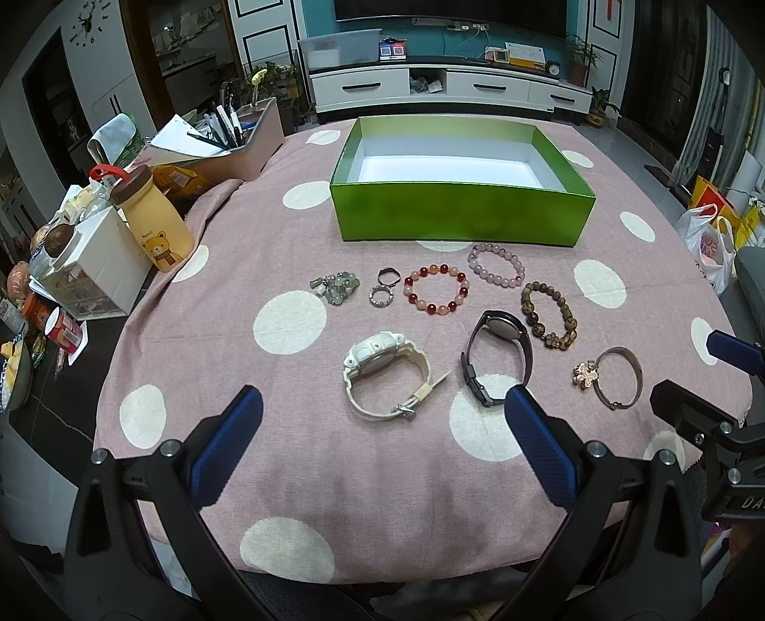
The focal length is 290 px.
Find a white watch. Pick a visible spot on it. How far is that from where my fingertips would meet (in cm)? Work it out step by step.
Where the fingertips would meet: at (382, 379), depth ≈ 13.1 cm
White watch: at (376, 352), depth ≈ 19.4 cm
Forward = object depth - fingertip depth = 19.4 - 13.1 = 6.3 cm
Right of the fingertips ≈ -0.4 cm
Down from the fingertips ≈ -0.1 cm
Straight-line distance = √(forward² + right² + down²) = √(6.3² + (-0.4)² + (-0.1)²) = 6.3 cm
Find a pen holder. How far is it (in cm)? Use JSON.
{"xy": [245, 160], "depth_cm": 40.0}
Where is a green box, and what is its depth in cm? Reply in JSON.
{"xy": [412, 197], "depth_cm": 26.3}
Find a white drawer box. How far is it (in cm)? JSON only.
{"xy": [386, 82], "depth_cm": 143.9}
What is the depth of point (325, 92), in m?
1.456
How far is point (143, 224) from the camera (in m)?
0.261
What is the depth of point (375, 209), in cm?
27.9
